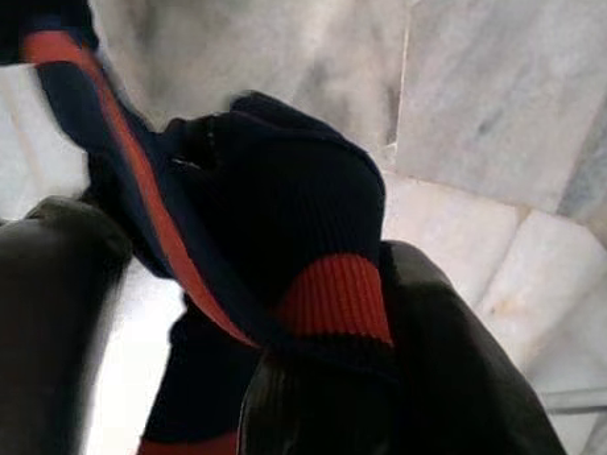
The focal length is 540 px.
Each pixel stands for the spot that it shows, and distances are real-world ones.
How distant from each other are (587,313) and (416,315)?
0.798 meters

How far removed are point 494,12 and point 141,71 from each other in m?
0.421

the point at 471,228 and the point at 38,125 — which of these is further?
the point at 471,228

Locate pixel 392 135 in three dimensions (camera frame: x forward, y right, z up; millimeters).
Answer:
(647, 105, 110)

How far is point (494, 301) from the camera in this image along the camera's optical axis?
719 millimetres

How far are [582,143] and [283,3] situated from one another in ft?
1.388

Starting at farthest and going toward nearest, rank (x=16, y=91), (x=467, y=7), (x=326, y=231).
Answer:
(x=467, y=7)
(x=16, y=91)
(x=326, y=231)

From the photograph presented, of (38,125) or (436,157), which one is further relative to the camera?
(436,157)

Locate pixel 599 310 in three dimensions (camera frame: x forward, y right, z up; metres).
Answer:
(0.763, 0.409, -0.115)

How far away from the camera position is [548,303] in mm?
741

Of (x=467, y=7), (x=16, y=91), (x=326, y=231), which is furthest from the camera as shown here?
(x=467, y=7)

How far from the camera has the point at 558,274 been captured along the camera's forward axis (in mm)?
737

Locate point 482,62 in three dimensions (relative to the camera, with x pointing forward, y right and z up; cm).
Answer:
(66.1, 21.5, 19.9)

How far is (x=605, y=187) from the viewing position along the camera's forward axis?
0.730 meters

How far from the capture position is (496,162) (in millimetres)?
686

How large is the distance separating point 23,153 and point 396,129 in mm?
421

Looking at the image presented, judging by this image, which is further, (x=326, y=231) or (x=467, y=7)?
(x=467, y=7)

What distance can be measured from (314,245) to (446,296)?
0.79 inches

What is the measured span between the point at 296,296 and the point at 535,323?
2.484 ft

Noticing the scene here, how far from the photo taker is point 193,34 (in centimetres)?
57.6

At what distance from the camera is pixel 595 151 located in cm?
71.7

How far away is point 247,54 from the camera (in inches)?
23.32

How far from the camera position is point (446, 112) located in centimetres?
65.9
